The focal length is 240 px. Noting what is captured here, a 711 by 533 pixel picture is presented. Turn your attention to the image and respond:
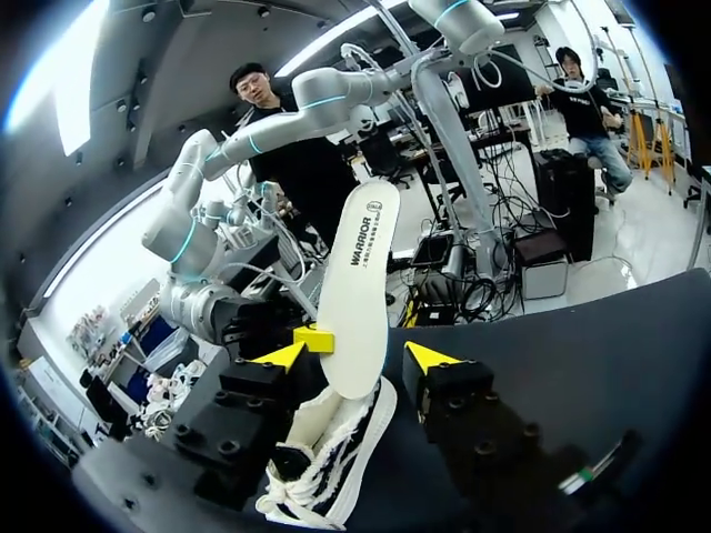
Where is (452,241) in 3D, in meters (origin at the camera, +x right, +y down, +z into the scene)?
(0.510, -0.105, 1.188)

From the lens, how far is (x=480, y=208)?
2.985 feet

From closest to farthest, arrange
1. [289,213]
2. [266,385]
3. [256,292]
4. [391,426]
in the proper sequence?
[266,385], [391,426], [256,292], [289,213]

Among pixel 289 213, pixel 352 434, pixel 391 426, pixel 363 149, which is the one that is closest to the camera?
pixel 352 434

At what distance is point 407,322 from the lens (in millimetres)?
1293

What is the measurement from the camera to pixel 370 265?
0.223 meters

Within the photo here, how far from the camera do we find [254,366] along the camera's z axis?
7.7cm

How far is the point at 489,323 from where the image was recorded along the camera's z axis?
0.907 ft

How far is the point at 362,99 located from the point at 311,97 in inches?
9.36

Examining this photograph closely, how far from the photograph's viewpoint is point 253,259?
129.1cm

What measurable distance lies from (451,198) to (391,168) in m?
1.585

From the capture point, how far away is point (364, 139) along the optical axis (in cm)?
309.4

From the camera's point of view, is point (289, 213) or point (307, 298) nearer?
point (307, 298)

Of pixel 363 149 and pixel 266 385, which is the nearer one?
pixel 266 385

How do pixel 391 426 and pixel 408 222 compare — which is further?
pixel 408 222

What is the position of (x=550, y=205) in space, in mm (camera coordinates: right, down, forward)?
(1007, -288, 895)

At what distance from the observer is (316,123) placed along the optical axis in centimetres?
48.3

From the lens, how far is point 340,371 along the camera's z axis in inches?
8.56

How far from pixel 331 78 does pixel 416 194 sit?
106.72 inches

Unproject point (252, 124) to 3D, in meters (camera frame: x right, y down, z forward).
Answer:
(-0.287, -0.373, 0.518)

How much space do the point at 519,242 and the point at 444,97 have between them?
704 mm

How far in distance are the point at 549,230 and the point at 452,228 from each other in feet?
1.728

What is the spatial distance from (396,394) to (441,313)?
97.4 centimetres
